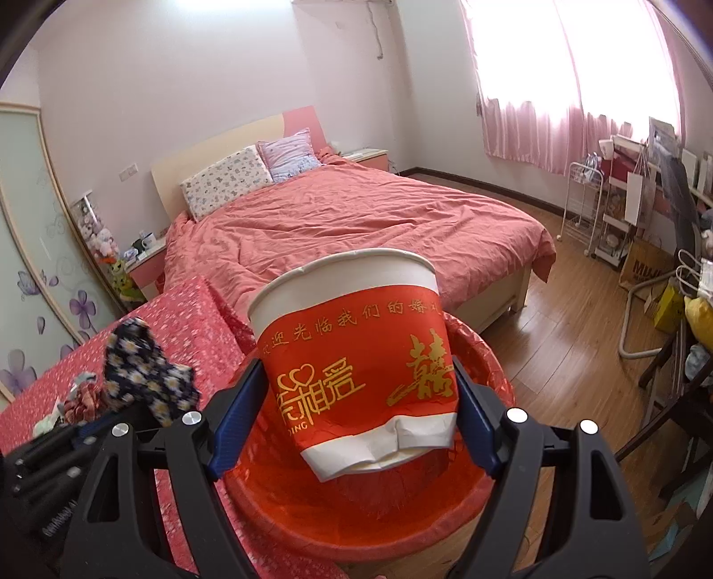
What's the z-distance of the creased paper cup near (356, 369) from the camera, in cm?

9.2 cm

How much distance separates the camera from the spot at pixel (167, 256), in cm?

133.9 cm

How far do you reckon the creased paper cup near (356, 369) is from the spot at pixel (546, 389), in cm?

108.1 cm

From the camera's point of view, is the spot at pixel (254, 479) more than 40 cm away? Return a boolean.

false

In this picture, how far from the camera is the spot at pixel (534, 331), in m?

1.030 m

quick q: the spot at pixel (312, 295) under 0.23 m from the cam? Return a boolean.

true

